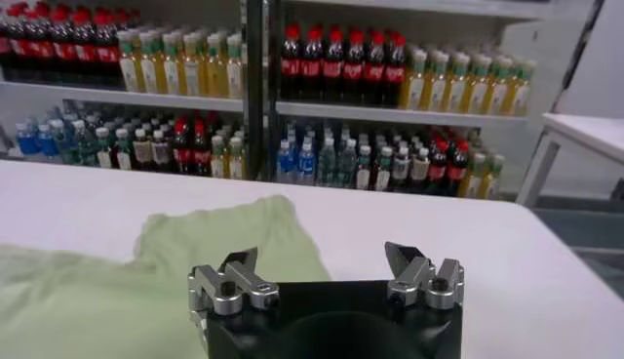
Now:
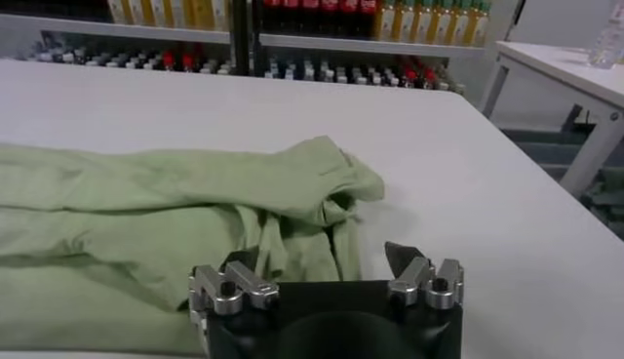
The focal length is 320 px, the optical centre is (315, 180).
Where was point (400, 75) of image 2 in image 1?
[429, 144]
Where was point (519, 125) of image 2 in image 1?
[564, 191]
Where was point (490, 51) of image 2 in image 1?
[534, 121]
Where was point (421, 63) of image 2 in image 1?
[452, 130]
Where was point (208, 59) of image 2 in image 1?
[222, 124]
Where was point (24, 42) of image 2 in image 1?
[44, 107]
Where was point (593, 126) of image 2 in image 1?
out of view
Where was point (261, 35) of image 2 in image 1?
[278, 103]
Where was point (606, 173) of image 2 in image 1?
out of view
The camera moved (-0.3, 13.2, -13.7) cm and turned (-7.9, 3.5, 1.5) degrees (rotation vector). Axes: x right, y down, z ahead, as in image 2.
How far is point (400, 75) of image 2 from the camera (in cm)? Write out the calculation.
Match in image 1: (429, 144)
Lens distortion: small
With the camera's turn undone = (429, 144) rotated by (7.9, -3.5, -1.5) degrees = (408, 97)
Parallax in y = 97 - 75 = 22 px
Pixels from centre = 97 - 180 = -83 px
Depth = (focal length * move down - pixels from centre * move ahead) / parallax = (320 * 13.2 - (-83) * (-13.7)) / 22 = (4224 - 1137.1) / 22 = 3086.9 / 22 = 140.3 cm
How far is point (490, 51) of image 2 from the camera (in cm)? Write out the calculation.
Match in image 1: (534, 121)
Lens distortion: small
With the camera's turn undone = (534, 121) rotated by (7.9, -3.5, -1.5) degrees = (511, 72)
Parallax in x = 511 - 490 = 21 px
Pixels from centre = 511 - 315 = 196 px
Depth = (focal length * move right - pixels from centre * move ahead) / parallax = (320 * (-0.3) - 196 * (-13.7)) / 21 = (-96 - (-2685.2)) / 21 = 2589.2 / 21 = 123.3 cm
